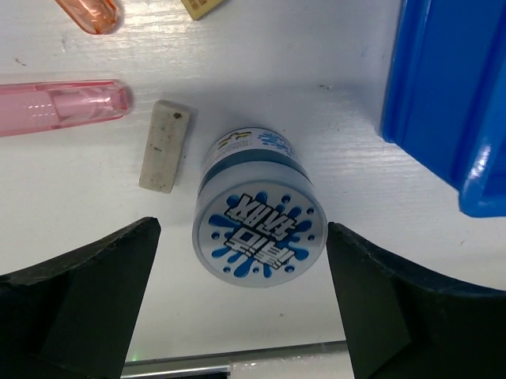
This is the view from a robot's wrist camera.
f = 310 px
Fingertips to the pink bar at 34,106: how far?
About 12.9 centimeters
Find: distance between gripper tips and the blue tray at 445,112.
About 10.5 centimeters
